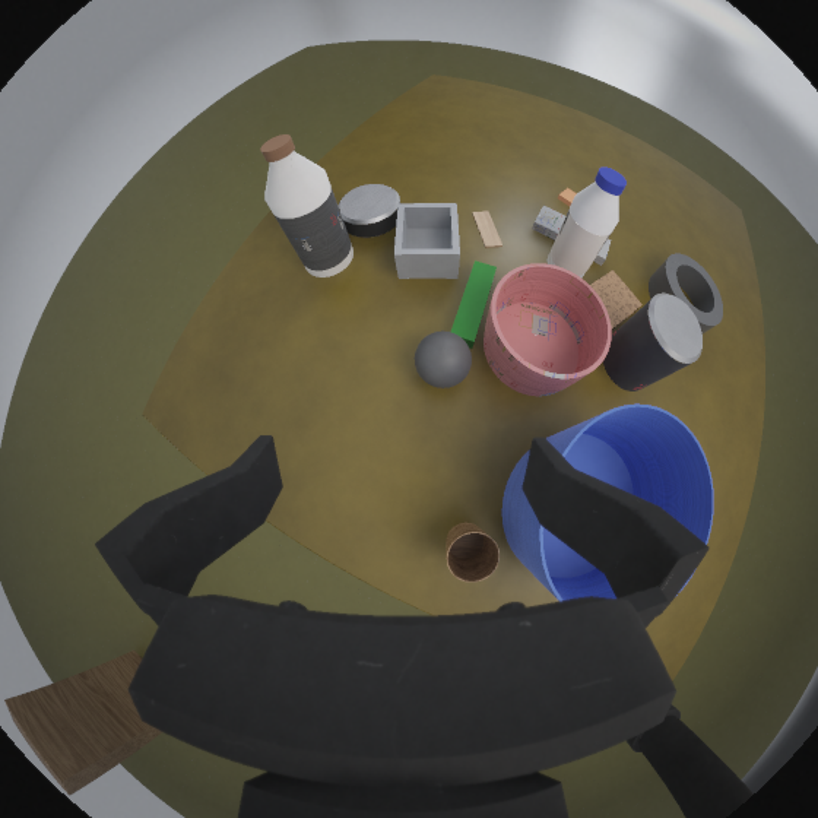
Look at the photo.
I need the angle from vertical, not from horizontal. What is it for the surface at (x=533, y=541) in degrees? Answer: approximately 0 deg
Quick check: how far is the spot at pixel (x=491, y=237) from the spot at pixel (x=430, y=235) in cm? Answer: approximately 8.1 centimetres
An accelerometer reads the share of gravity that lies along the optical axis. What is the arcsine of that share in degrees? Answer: approximately 77 deg
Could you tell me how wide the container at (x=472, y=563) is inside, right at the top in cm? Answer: approximately 4.1 centimetres
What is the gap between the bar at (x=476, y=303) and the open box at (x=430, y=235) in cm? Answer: approximately 1.5 centimetres
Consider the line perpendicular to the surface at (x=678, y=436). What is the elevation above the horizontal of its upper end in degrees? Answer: approximately 1 deg
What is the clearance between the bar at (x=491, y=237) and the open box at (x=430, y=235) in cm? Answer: approximately 3.0 centimetres
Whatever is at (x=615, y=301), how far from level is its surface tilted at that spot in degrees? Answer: approximately 0 deg
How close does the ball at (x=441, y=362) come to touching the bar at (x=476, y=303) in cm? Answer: approximately 0.5 centimetres
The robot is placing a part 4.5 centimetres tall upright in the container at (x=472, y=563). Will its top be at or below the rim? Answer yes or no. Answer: yes
